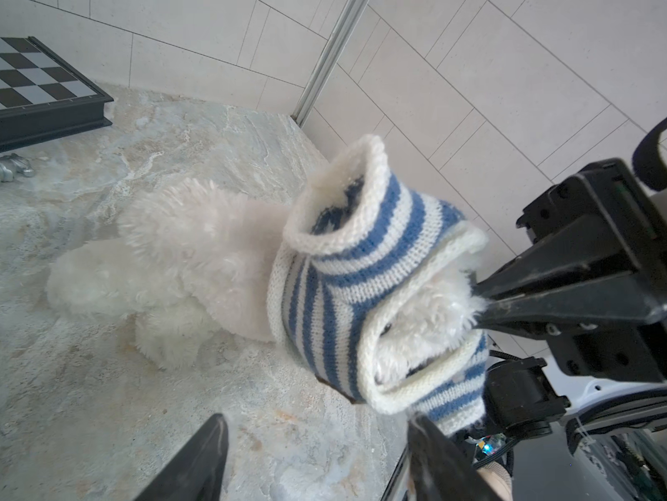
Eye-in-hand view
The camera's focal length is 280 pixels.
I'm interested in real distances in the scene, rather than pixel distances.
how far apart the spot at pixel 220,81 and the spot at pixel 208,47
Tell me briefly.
Roughly 7.0 centimeters.
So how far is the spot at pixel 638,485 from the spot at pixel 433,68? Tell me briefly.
approx 105.8 centimeters
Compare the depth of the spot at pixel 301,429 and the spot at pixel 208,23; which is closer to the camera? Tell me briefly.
Should be the spot at pixel 301,429.
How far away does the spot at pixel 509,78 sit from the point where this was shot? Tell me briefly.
Roughly 61.5 centimeters.
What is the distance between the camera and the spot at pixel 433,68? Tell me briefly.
Roughly 68.1 centimeters.
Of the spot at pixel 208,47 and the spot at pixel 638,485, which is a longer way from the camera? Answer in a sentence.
The spot at pixel 638,485 is further.
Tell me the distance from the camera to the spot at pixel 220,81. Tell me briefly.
Around 63.9 centimeters.
